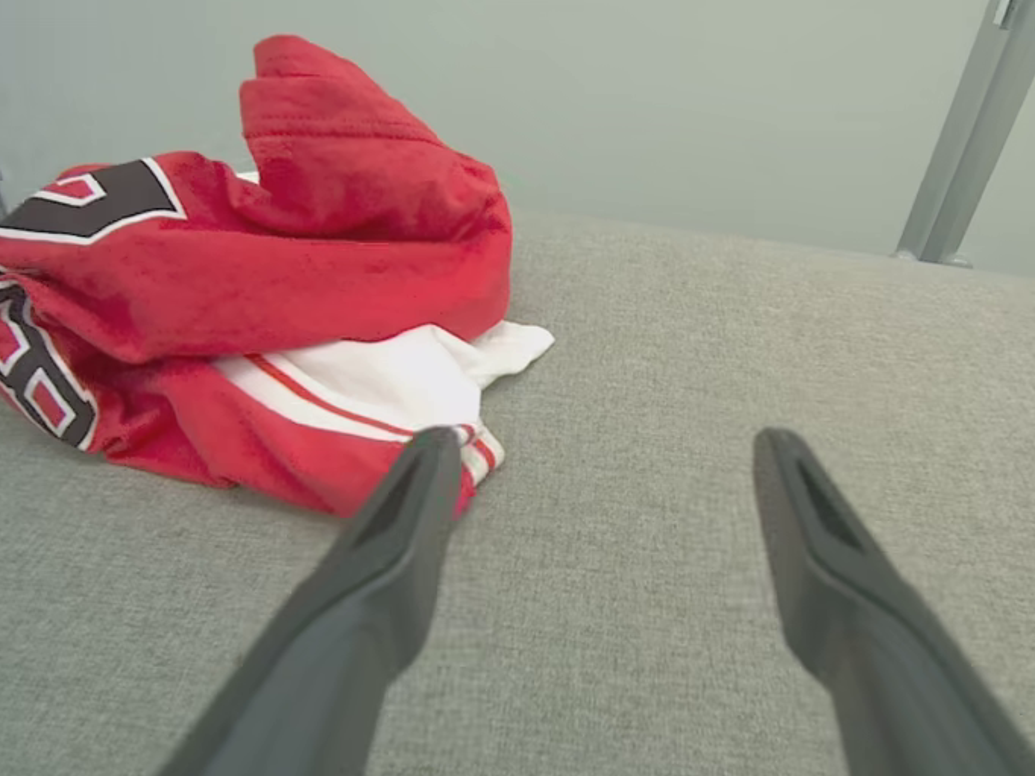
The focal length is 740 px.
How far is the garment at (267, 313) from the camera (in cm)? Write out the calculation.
True size ≈ 14.0 cm
Endpoints: (148, 469), (417, 119)
Apparent size = √((417 − 148)² + (469 − 119)²) = 441 px
Depth = focal length × true size / apparent size = 740 × 14.0 / 441 = 23.5 cm
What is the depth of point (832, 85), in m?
0.679
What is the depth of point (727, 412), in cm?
27.4
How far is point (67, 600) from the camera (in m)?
0.190
